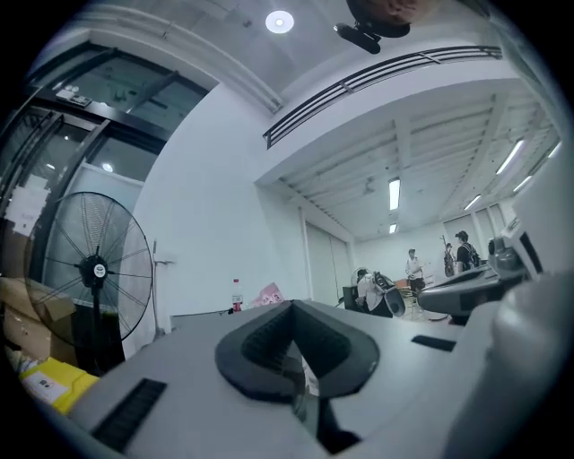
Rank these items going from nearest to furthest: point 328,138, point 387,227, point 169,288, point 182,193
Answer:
point 169,288 < point 182,193 < point 328,138 < point 387,227

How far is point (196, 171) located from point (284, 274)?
1.659m

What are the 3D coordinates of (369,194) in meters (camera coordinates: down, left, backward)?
(-0.822, -1.841, -2.732)

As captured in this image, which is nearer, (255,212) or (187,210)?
(187,210)

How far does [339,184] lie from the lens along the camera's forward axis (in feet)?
7.863

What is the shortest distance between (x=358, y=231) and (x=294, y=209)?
3536 mm

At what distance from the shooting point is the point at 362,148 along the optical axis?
1607 millimetres

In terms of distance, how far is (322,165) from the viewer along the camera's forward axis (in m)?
1.945

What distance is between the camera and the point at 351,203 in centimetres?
309.1

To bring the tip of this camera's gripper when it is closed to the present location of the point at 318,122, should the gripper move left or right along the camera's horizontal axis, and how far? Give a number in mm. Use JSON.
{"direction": "right", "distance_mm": 336}

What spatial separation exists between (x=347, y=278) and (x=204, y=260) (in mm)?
4649

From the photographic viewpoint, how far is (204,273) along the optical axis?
1.014 meters

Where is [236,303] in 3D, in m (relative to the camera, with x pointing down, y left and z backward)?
(0.426, 0.307, -0.710)

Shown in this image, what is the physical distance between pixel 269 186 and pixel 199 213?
1.232 metres

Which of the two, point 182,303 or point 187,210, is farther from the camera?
point 187,210

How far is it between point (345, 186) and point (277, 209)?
4.714 feet

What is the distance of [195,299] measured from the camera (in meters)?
0.882

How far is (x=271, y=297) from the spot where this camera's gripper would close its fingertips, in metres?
0.736

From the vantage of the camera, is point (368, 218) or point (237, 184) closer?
point (237, 184)

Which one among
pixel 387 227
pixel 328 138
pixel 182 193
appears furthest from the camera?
pixel 387 227

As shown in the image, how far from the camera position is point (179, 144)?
3.459 ft

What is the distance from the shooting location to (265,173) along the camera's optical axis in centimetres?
171.0

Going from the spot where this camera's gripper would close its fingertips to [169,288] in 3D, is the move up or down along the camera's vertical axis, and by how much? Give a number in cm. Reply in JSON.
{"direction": "down", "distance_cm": 36.9}

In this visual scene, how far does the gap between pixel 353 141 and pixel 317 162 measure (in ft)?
2.001

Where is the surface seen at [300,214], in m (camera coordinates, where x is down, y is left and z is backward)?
(-0.333, -0.231, -2.692)

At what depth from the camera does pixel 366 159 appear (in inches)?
70.43

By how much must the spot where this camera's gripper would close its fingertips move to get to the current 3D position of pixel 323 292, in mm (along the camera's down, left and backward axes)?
(1319, -766, -2692)
